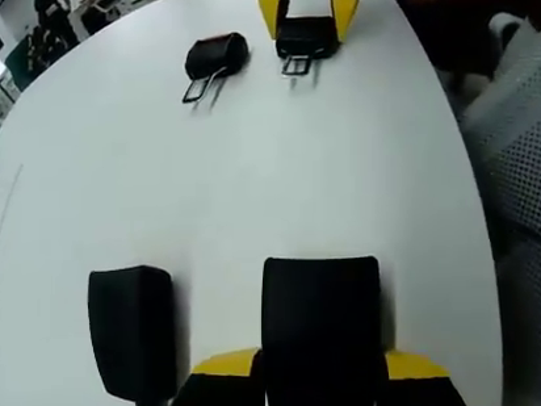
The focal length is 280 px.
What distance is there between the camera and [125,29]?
41.1cm

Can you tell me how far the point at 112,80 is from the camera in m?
0.302

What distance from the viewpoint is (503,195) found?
0.132m

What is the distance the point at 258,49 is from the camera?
240 millimetres

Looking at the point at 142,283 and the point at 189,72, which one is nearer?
the point at 142,283

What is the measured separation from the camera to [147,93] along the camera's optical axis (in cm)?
25.4

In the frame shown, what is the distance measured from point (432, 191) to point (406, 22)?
0.672 ft

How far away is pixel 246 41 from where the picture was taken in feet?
0.764

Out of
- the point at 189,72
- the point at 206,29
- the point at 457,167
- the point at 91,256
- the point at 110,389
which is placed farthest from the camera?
the point at 206,29

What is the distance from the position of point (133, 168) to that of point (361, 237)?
18.0 cm

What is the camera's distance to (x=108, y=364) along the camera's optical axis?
11.6 centimetres

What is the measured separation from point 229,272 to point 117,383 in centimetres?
9.4

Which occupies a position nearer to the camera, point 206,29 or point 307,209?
point 307,209

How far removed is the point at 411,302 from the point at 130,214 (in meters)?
0.190

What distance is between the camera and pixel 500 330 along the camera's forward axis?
0.314 feet

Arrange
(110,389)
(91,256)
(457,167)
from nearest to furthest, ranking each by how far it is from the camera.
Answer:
(110,389) < (457,167) < (91,256)

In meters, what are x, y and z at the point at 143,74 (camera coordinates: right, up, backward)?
(-0.154, 0.150, -0.280)

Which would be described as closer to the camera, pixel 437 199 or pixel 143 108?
pixel 437 199

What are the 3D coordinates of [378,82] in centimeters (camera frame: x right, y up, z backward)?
(7.9, 9.4, -18.6)

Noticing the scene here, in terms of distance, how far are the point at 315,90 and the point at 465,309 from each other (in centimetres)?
17.7

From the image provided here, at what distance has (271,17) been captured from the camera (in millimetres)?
213

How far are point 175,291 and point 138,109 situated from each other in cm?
18.6

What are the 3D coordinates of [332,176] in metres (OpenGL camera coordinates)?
(0.036, 0.016, -0.159)
